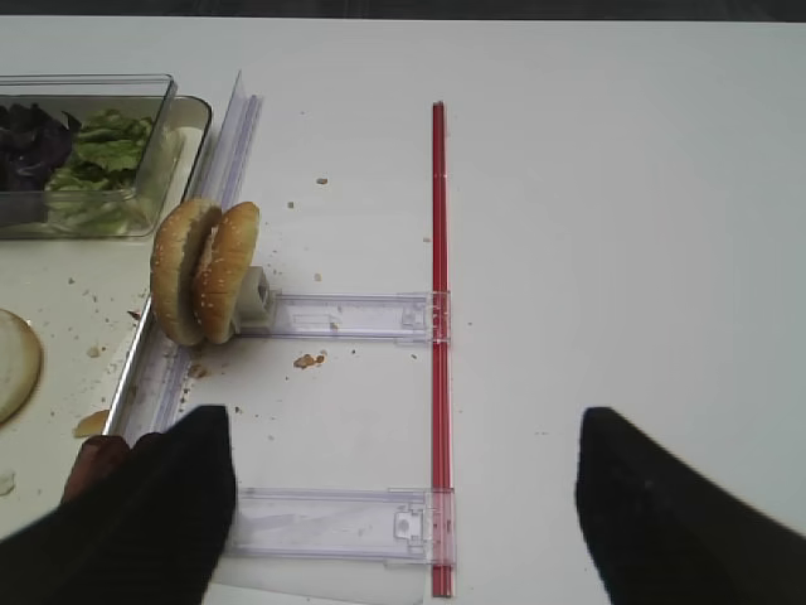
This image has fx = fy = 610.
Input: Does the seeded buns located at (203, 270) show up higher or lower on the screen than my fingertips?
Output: higher
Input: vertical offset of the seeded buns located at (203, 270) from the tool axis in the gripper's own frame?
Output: 4.5 centimetres down
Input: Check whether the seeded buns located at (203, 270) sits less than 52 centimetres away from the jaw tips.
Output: yes
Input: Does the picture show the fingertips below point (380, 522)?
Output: no
